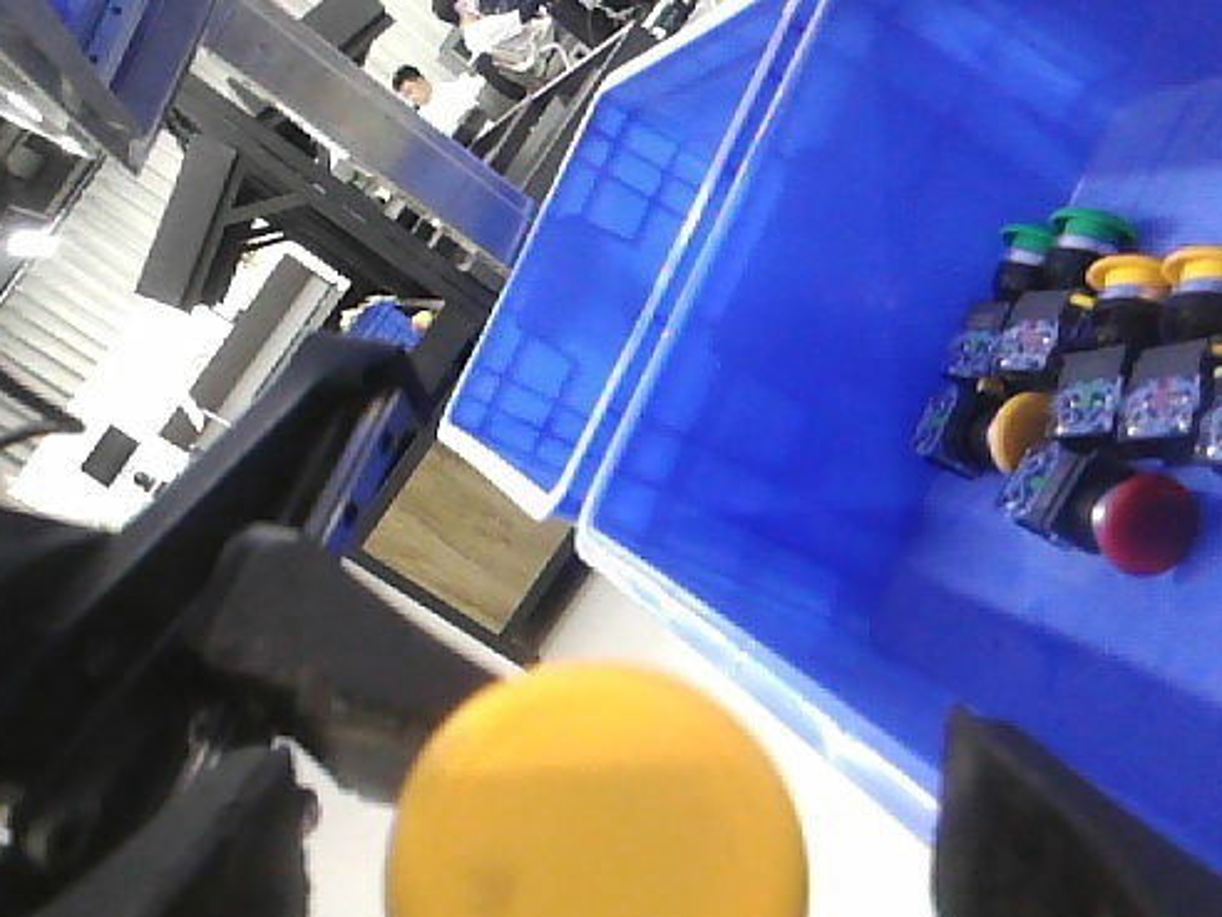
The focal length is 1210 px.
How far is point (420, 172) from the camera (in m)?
1.013
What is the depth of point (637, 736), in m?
0.109
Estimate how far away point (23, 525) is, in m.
0.174
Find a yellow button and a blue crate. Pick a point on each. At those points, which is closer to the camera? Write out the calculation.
Yellow button: at (597, 863), depth ≈ 10.4 cm
Blue crate: at (547, 381), depth ≈ 101.1 cm
Depths: 10.4 < 101.1
Answer: yellow button
